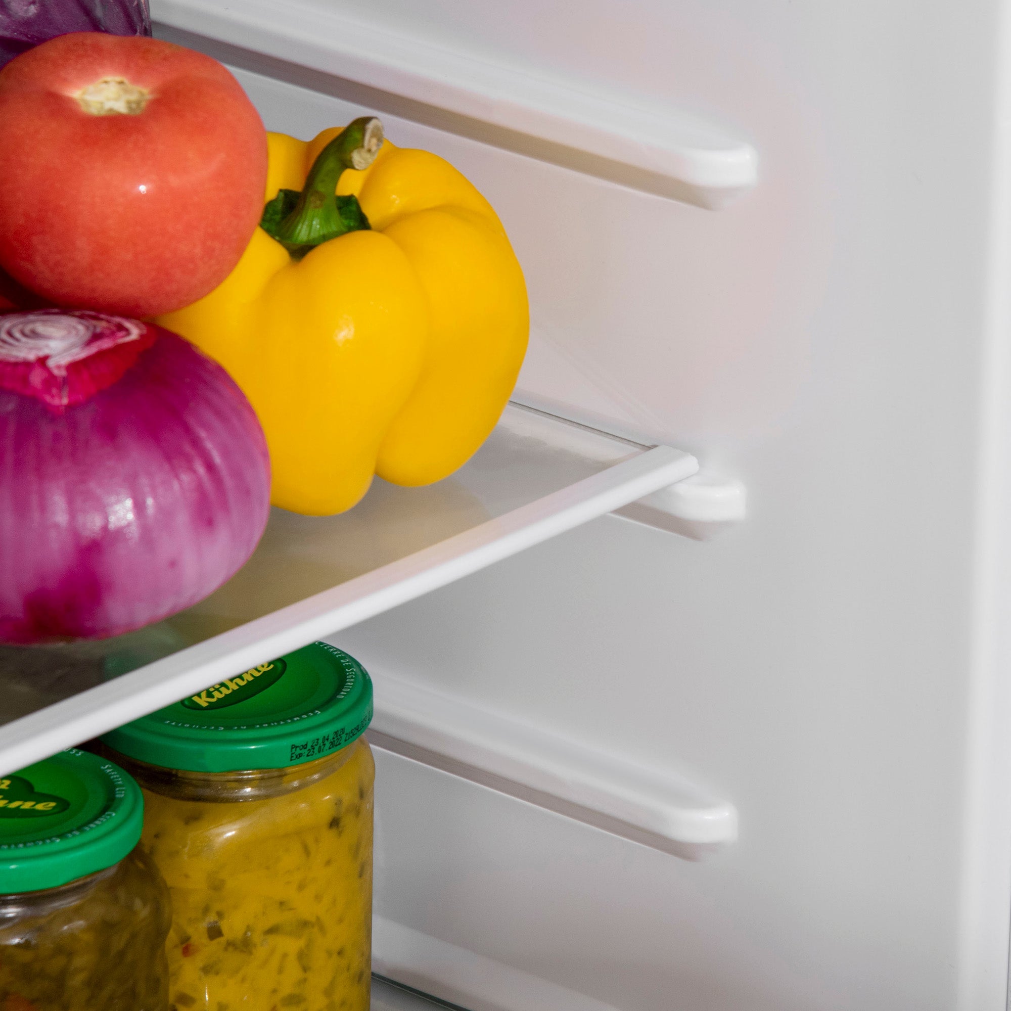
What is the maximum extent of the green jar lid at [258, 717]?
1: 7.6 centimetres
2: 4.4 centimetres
1
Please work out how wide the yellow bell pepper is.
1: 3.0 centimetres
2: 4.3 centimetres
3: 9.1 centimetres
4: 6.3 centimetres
3
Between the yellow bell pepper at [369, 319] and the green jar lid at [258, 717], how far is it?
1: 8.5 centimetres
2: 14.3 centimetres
2
